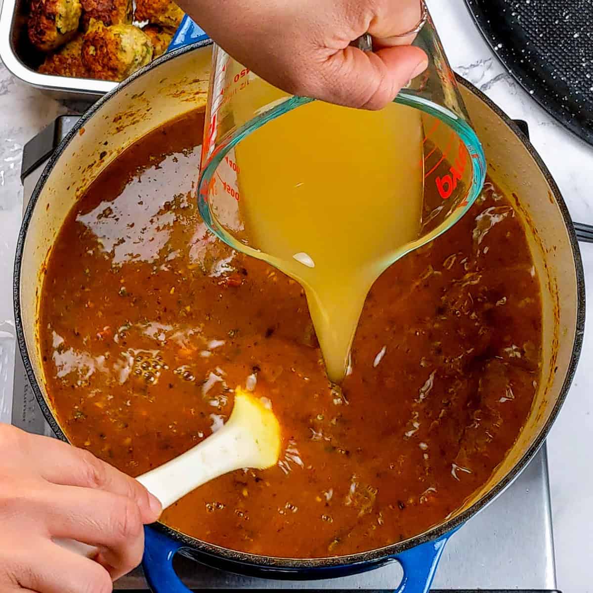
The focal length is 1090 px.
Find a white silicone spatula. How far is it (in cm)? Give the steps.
Position in the image: (212, 456)
Endpoints: (70, 549), (275, 417)
Span in the image = sqrt((275 - 70)^2 + (549 - 417)^2) = 244 px
True span ≈ 13.1 cm
Depth = focal length * true span / span in the image = 1090 * 13.1 / 244 = 58.5 cm
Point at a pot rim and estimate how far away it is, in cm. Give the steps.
Position in the image: (345, 558)
Endpoints: (17, 243), (540, 442)
Span in the image = sqrt((540 - 17)^2 + (442 - 243)^2) = 560 px
True span ≈ 28.3 cm
Depth = focal length * true span / span in the image = 1090 * 28.3 / 560 = 55.1 cm
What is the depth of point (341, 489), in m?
0.598
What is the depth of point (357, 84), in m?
0.445
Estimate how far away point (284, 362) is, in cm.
62.4
